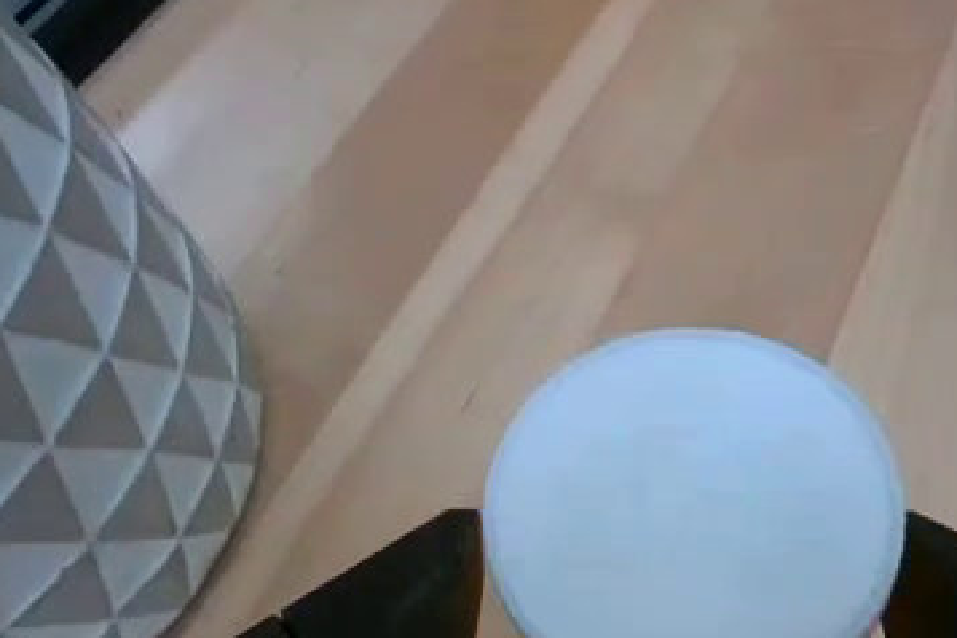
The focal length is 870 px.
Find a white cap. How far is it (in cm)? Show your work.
Pixel: (695, 507)
Edges: (486, 521), (902, 521)
Size in the image = 902 − 486 = 416 px
Real size ≈ 4.5 cm
Depth = focal length × real size / size in the image = 870 × 4.5 / 416 = 9.4 cm
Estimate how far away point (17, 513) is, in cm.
12.7
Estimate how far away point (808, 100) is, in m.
0.22
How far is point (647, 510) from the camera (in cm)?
9.6
